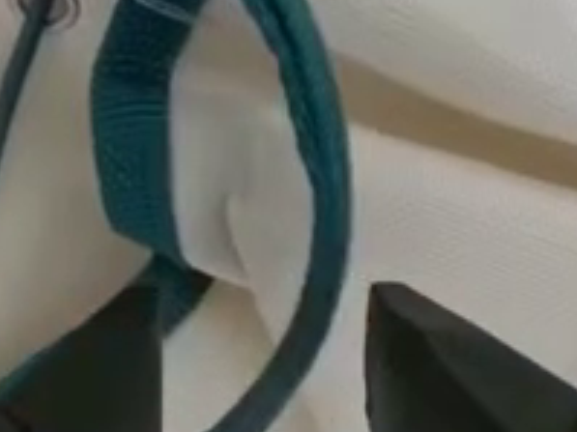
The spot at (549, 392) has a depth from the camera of 8 centimeters.
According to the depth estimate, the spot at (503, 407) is 8 centimeters from the camera.
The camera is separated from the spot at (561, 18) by 14 centimeters.
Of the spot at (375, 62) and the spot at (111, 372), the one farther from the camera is the spot at (375, 62).
